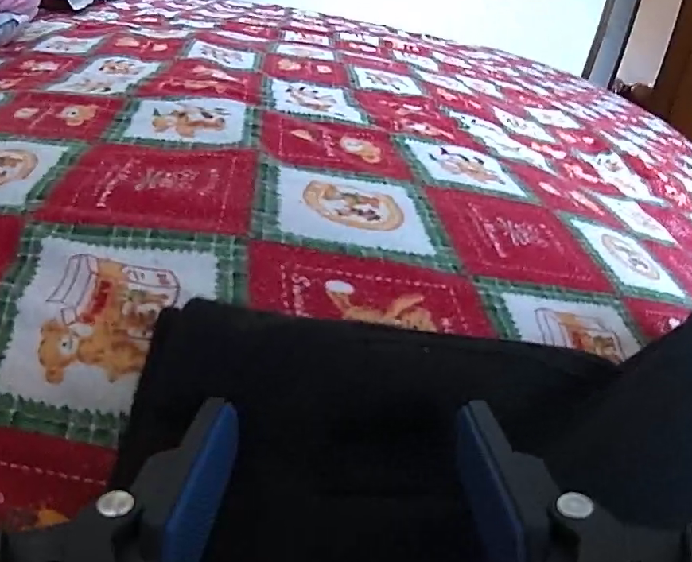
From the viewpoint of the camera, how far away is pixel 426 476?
4.83 inches

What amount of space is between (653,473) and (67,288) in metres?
0.210

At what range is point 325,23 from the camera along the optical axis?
1.029m

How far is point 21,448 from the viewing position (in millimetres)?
110

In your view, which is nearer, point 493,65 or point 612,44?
point 493,65

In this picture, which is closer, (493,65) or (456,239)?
(456,239)

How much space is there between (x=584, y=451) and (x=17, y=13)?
0.690 metres

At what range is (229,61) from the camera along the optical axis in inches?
18.78

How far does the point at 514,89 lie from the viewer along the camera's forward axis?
0.817 metres

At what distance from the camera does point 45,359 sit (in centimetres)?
13.2

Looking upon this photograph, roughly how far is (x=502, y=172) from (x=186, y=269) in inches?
10.40

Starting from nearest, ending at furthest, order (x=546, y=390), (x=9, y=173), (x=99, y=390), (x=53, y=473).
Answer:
(x=53, y=473) → (x=99, y=390) → (x=546, y=390) → (x=9, y=173)

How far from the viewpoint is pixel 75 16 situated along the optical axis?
2.066 ft

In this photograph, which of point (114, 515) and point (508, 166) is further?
point (508, 166)

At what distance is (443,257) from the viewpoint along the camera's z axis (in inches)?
8.77

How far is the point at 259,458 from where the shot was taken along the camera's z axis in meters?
0.118

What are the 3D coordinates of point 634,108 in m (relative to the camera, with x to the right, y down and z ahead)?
(0.808, -0.486, 1.133)

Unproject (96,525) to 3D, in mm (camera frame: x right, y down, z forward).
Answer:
(-38, 38, 61)

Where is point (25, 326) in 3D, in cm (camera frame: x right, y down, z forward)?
(-10.8, 1.5, 13.9)

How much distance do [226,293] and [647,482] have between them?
0.157 meters

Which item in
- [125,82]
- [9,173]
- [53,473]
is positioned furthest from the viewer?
[125,82]

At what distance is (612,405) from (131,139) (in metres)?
0.274

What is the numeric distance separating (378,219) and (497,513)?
7.11 inches
